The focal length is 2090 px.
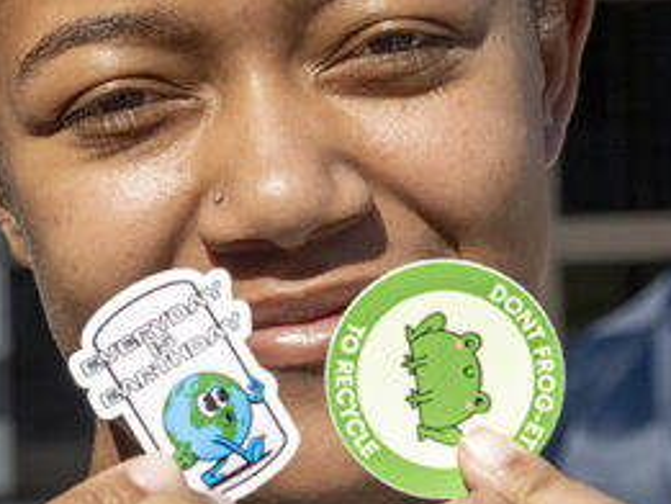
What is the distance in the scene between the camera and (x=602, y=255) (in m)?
10.7

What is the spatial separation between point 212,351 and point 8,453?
9.44 meters

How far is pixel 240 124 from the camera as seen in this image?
4.36 feet

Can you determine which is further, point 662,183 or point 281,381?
point 662,183

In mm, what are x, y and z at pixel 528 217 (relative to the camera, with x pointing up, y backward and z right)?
(24, -1421, 131)

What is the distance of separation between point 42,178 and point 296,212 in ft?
0.69

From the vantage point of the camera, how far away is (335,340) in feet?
4.39

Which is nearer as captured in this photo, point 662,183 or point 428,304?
point 428,304

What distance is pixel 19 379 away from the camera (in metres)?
10.5

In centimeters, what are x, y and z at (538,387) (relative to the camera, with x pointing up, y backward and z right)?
(-9, -140, 14)

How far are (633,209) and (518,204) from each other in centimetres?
949

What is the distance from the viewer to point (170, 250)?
1.37 m

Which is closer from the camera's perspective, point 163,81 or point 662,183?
point 163,81

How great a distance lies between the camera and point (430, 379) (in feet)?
4.40

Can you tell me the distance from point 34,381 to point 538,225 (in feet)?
30.3

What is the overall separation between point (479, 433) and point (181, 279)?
0.72 feet

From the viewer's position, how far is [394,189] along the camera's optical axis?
1.36 meters

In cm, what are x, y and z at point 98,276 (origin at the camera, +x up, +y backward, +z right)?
(-2, -139, -16)

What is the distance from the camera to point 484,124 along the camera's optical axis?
4.54 feet

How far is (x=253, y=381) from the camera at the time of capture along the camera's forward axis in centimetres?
135

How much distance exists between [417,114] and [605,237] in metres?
9.45
